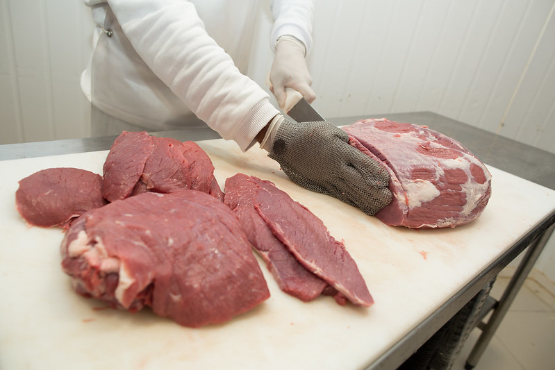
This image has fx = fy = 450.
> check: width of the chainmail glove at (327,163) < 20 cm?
yes
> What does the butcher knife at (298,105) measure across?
~3.9 cm
